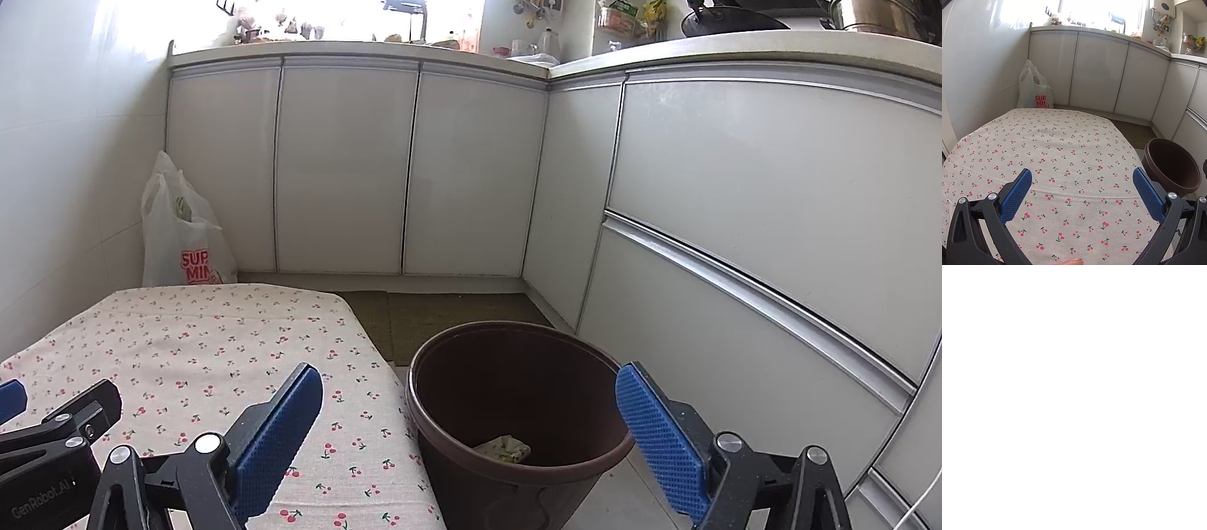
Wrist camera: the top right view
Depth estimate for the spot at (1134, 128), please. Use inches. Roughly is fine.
That's 41 in.
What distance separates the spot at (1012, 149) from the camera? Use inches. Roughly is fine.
Estimated at 13 in.
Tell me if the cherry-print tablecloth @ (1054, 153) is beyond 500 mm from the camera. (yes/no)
no
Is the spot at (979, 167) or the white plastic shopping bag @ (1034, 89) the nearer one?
Looks like the spot at (979, 167).
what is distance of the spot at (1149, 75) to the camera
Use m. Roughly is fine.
Approximately 0.84 m.
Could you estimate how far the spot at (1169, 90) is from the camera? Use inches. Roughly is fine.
The spot at (1169, 90) sits about 30 in away.
